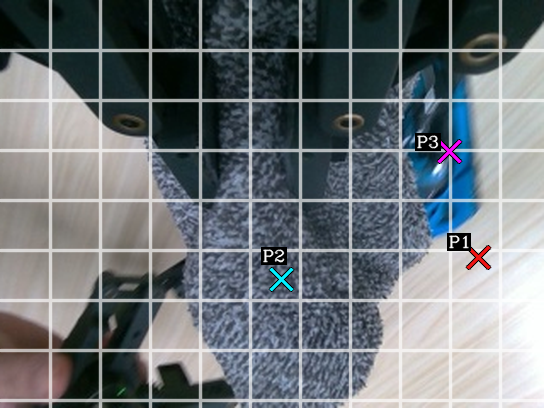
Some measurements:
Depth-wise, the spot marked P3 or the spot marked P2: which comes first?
the spot marked P2
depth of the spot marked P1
24.3cm
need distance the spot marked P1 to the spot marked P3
10.0cm
